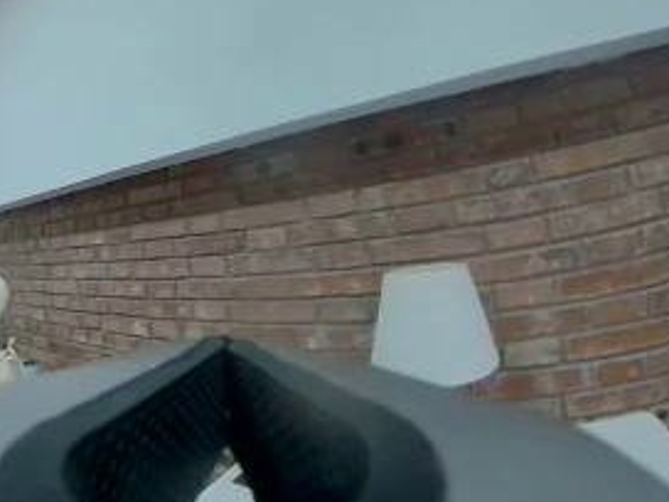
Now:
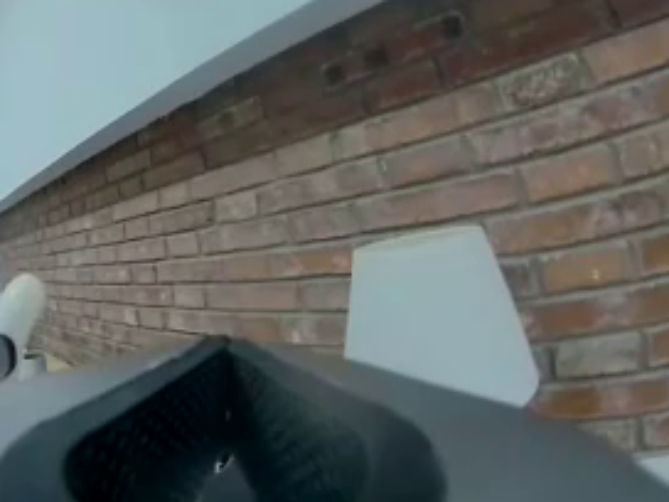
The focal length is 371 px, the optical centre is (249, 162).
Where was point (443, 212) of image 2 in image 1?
[433, 253]
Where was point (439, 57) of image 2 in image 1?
[438, 148]
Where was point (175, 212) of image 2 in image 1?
[204, 238]
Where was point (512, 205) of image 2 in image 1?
[479, 251]
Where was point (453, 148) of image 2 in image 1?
[443, 211]
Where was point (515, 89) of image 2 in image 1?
[487, 176]
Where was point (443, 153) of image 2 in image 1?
[436, 214]
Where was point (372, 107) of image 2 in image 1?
[387, 175]
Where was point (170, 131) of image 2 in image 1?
[205, 169]
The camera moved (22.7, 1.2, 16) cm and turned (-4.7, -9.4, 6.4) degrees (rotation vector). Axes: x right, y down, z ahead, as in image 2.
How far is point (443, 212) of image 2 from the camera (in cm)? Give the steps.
Match in image 1: (433, 253)
Lens distortion: too large to triangulate
Depth ≈ 47.0 cm
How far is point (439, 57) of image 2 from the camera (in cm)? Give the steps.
Match in image 1: (438, 148)
Lens distortion: too large to triangulate
Depth ≈ 47.7 cm
